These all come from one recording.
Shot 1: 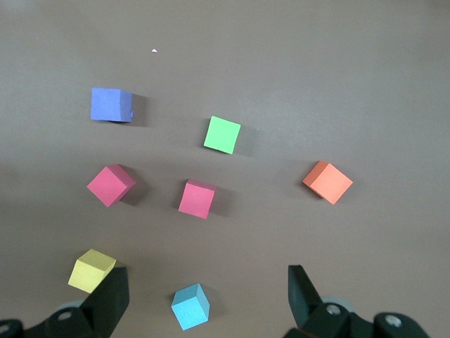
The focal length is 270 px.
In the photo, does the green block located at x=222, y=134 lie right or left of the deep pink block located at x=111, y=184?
right

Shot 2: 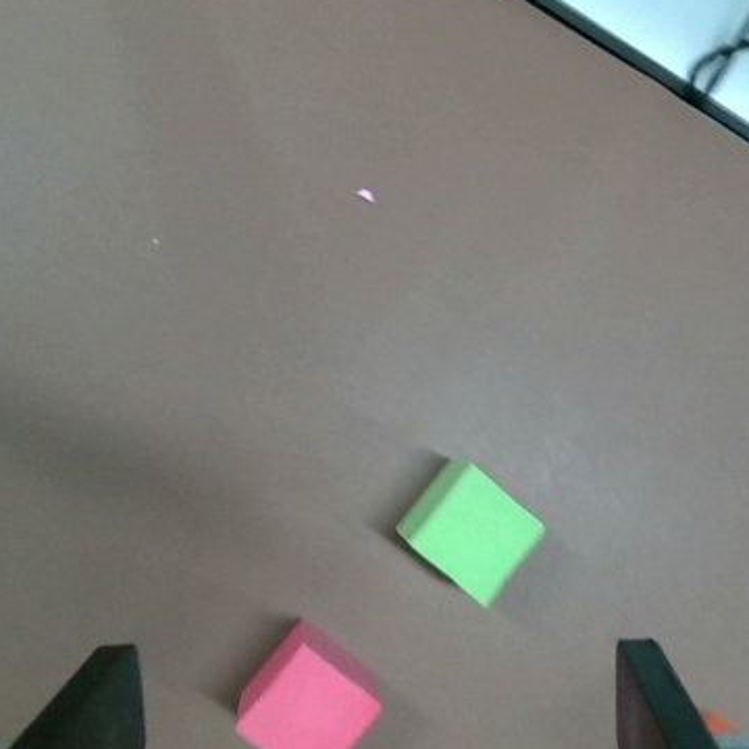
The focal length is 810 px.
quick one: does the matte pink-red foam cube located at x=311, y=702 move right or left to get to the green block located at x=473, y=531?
right

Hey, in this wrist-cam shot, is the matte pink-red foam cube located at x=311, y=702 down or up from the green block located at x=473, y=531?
down

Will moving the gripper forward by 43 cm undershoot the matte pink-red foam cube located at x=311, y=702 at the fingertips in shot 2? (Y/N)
N

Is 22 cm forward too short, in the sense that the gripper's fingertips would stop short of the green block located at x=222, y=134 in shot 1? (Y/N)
Y

